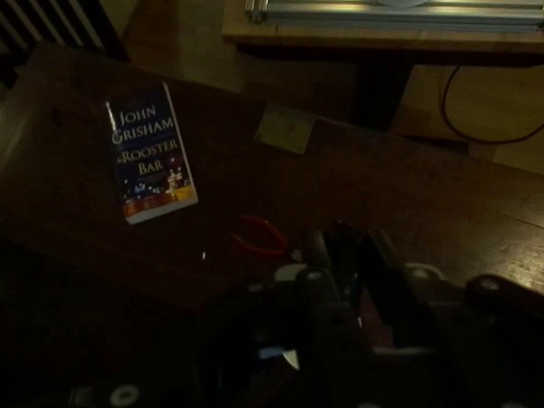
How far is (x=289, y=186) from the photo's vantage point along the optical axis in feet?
1.959

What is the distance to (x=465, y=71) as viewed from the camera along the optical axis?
4.717 ft

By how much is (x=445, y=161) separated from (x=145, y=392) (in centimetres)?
57.4

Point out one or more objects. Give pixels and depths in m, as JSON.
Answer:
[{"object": "paperback", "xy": [151, 151], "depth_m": 0.606}]

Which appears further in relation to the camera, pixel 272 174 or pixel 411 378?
pixel 272 174

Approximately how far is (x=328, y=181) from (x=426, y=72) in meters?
1.071

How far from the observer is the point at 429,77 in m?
1.454

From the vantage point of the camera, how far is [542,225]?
1.789ft

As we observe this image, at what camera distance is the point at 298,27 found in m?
0.716

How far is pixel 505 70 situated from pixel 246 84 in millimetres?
888

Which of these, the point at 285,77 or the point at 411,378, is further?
the point at 285,77

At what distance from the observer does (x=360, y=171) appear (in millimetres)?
592

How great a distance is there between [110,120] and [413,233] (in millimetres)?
468

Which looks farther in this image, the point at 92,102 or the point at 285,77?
the point at 285,77

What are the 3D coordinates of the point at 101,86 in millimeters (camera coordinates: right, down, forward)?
(-278, -191, 678)

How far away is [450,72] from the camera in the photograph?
4.743 ft

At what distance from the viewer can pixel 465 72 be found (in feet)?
4.714

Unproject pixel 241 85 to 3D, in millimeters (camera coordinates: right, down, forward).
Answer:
(-109, -428, 1501)
